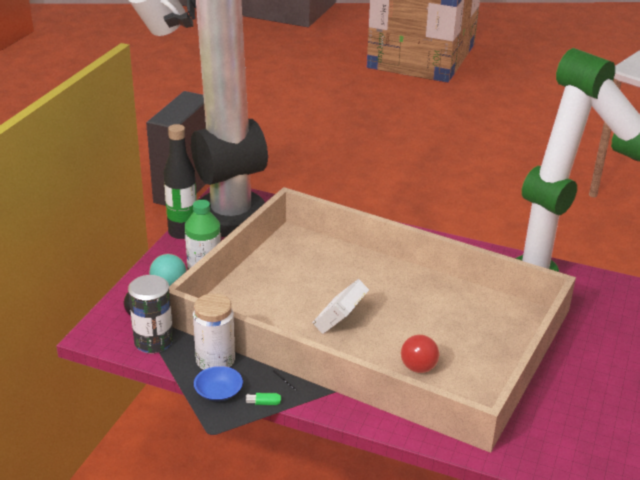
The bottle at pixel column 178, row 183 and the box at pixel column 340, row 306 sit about 0.43 m from each other.
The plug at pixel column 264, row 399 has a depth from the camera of 1.54 m.
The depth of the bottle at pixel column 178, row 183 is 1.85 m.
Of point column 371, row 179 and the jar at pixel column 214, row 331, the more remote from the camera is point column 371, row 179.
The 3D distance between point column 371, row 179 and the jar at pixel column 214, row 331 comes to 1.88 m.
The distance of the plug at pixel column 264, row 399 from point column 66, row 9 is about 3.53 m.
